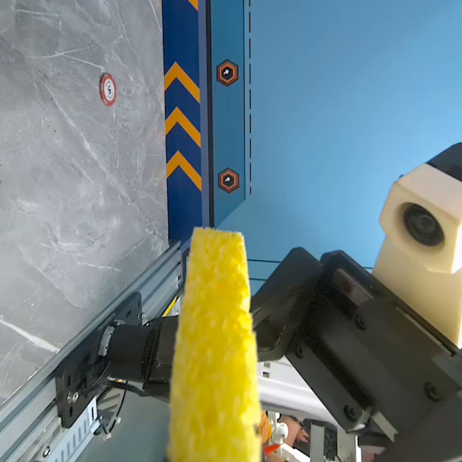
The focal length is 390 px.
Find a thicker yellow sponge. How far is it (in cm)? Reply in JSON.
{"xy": [214, 449], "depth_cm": 6.6}
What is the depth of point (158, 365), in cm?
44.2
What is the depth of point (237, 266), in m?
0.109
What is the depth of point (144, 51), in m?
0.618
